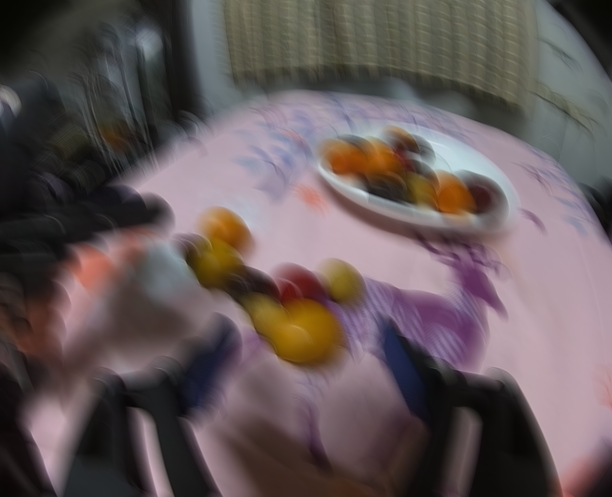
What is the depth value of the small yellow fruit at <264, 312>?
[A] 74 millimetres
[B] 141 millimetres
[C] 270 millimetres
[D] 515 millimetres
[B] 141 millimetres
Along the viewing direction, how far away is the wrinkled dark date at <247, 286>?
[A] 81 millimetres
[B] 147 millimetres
[B] 147 millimetres
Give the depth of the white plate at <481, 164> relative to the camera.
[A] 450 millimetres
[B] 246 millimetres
[B] 246 millimetres
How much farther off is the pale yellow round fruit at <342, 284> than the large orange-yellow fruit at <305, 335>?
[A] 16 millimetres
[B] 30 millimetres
[B] 30 millimetres
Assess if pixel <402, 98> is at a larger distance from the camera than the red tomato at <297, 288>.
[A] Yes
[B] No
[A] Yes
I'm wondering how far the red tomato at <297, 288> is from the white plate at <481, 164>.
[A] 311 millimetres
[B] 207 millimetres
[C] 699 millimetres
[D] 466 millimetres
[A] 311 millimetres
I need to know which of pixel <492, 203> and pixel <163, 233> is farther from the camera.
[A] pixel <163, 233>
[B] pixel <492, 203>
[A] pixel <163, 233>
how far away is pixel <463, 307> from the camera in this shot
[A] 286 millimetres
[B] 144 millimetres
[B] 144 millimetres
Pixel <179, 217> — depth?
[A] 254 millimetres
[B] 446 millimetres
[A] 254 millimetres
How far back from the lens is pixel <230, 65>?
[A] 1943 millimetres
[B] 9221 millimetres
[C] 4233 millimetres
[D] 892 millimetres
[D] 892 millimetres
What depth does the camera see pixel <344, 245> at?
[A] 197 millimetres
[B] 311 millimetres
[A] 197 millimetres
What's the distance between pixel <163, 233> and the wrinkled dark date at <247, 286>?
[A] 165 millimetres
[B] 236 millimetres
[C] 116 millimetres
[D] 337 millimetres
[A] 165 millimetres
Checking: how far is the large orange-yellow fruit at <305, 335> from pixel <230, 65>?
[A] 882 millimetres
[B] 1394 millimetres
[B] 1394 millimetres
